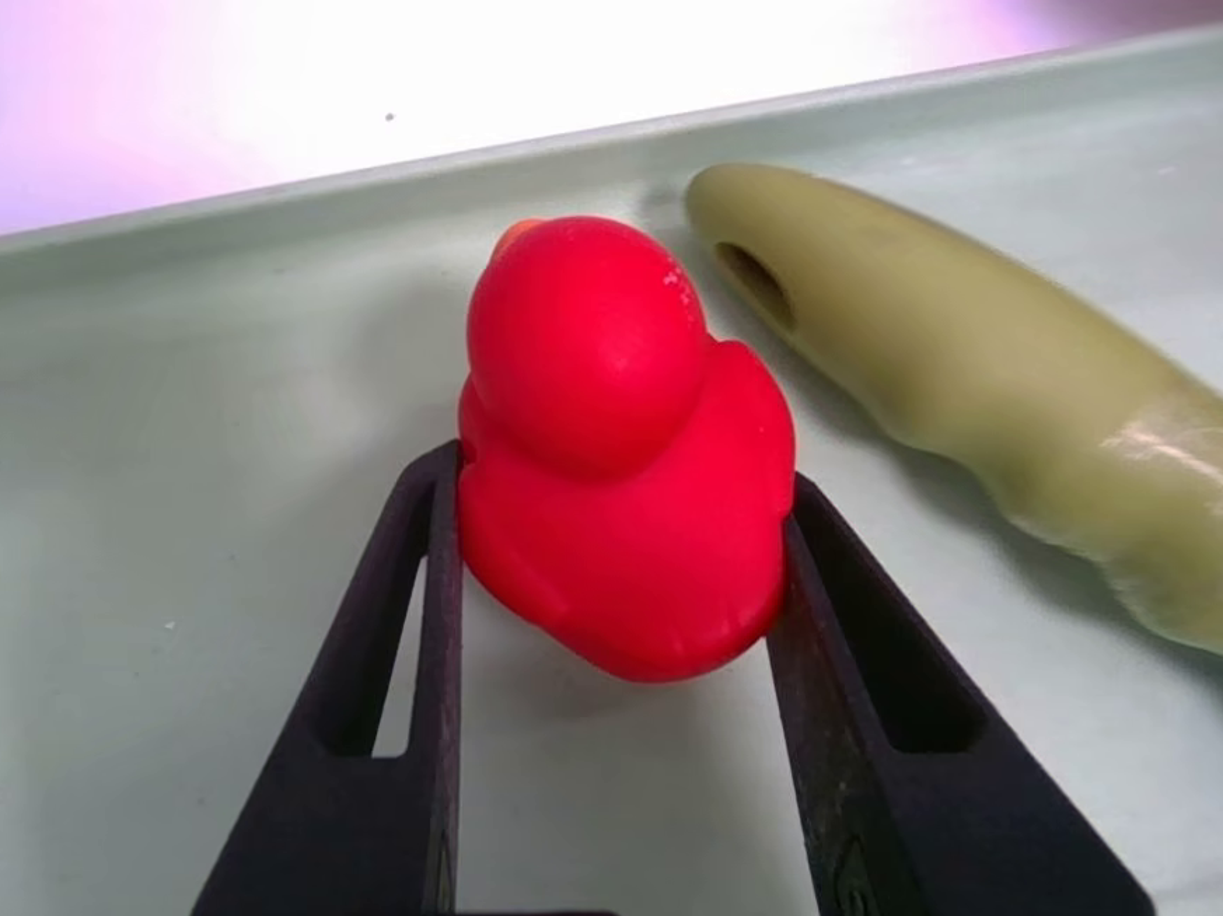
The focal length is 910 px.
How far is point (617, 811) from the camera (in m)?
0.133
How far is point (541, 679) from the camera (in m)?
0.137
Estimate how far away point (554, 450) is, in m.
0.114
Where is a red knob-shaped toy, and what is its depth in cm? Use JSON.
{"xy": [621, 418], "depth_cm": 11.0}
